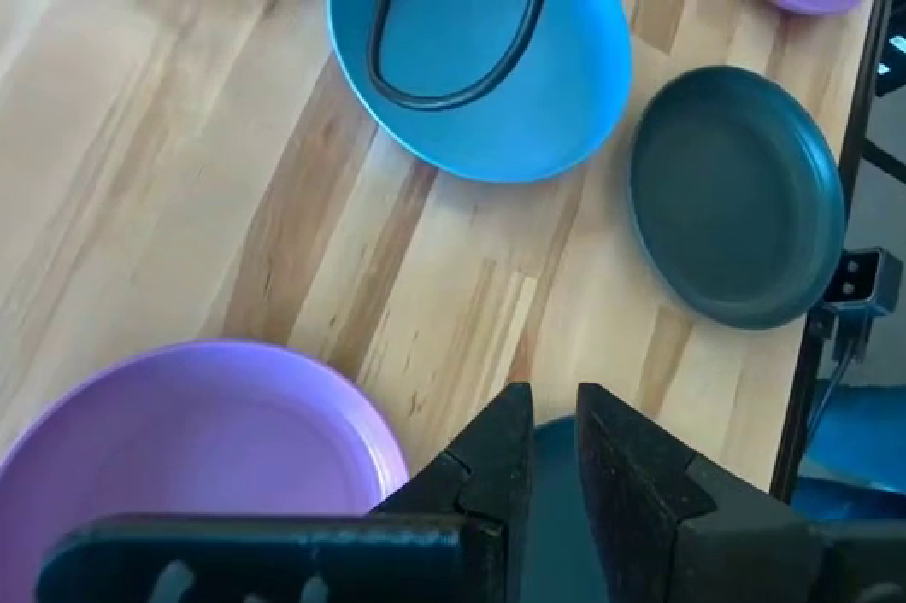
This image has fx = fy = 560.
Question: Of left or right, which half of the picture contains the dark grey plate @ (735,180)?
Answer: right

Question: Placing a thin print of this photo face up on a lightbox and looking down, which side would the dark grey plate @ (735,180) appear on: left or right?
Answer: right

